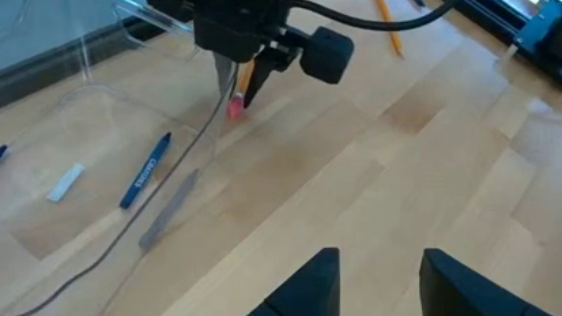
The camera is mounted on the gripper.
Prompt: how far in front of the tool tip is the pale eraser at pixel (72, 173), along the approach
Response: ~0.261 m

Prompt: how far sideways is the pale eraser at pixel (72, 173) from the tool tip
Response: 0.238 m to the left

